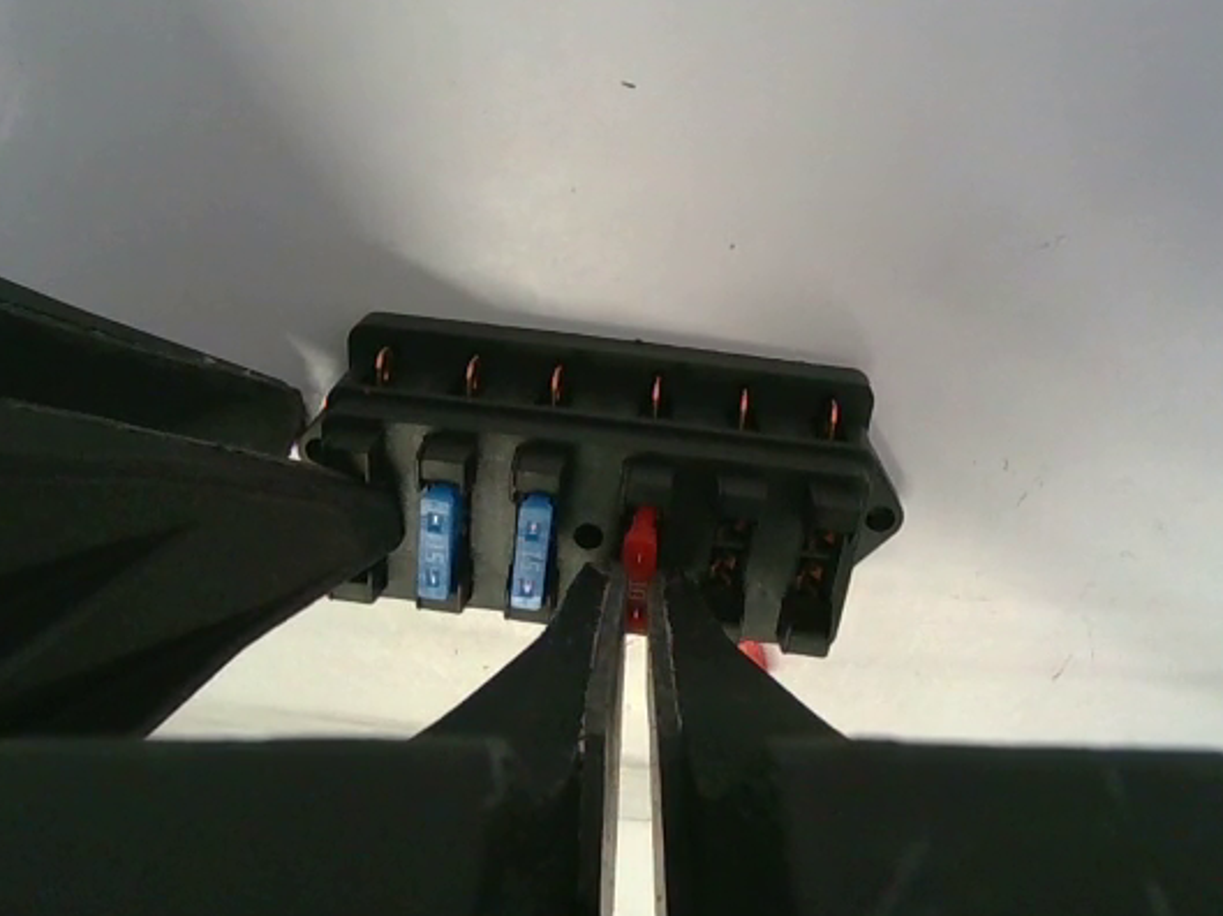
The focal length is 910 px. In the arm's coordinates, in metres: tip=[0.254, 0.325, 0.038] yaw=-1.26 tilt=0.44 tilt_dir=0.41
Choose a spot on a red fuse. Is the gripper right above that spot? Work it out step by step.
Red fuse: at (639, 549)
Going straight down, the gripper lands at: (623, 557)
Error right in the picture: about 0.003 m
Error up in the picture: about 0.006 m
Picture right, in the arm's axes = (cos(yaw), sin(yaw)) = (cos(-1.26), sin(-1.26)) = (0.306, -0.952)
Picture up, in the arm's axes = (-sin(yaw), cos(yaw)) = (0.952, 0.306)
Move = error right * picture right + error up * picture up = 0.003 * (0.306, -0.952) + 0.006 * (0.952, 0.306) = (0.007, -0.001) m
Target = tip + move = (0.254, 0.325) + (0.007, -0.001) = (0.261, 0.324) m
Length of the move = sqrt(0.007^2 + (-0.001)^2) = 0.007 m
Lined up (within 0.02 m)? 0.007 < 0.02, so yes
